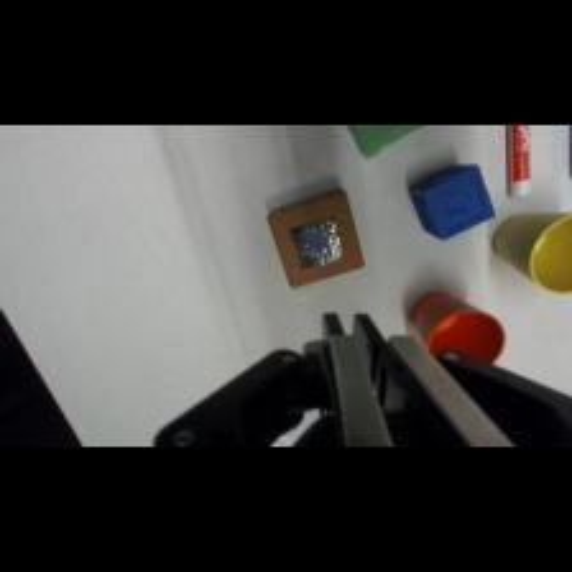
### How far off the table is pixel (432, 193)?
around 4.8 cm

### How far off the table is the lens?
around 38.3 cm

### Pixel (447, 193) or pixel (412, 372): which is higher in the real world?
pixel (412, 372)

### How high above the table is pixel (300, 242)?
around 3.7 cm

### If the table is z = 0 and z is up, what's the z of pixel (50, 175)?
around 0.0 cm

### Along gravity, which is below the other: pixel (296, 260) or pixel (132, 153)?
pixel (132, 153)

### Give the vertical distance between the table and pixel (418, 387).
around 30.8 cm

